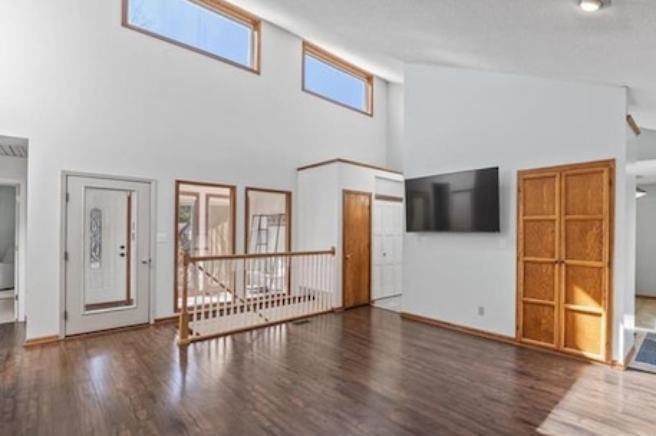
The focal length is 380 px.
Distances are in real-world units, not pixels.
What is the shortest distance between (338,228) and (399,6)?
3.82 metres

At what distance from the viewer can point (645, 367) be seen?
3.61m

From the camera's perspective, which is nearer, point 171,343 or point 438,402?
point 438,402

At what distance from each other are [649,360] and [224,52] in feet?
23.8

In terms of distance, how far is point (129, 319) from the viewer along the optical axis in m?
5.46

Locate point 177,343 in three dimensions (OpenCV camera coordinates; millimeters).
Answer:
(-1782, 1519, 4663)

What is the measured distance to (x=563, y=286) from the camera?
4.09 metres

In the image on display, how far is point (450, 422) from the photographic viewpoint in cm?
262

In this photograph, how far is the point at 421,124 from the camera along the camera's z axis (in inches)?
230

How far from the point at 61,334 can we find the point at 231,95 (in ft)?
13.8

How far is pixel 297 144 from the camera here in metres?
7.40

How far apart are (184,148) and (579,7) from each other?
17.3 ft

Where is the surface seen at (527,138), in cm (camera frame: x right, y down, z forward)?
(246, -97, 452)

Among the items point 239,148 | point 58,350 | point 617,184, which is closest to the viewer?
point 617,184

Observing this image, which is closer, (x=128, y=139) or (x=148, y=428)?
(x=148, y=428)

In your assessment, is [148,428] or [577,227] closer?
[148,428]

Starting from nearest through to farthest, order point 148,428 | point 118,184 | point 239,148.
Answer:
point 148,428, point 118,184, point 239,148

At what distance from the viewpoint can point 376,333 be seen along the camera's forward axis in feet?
16.4

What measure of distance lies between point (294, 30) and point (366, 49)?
2077 mm

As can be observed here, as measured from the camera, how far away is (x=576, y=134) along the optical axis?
4.07m

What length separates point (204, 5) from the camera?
21.1ft

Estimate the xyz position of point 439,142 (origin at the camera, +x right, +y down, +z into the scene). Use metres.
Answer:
(1.68, -1.11, 5.57)

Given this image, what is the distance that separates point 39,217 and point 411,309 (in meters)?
5.06
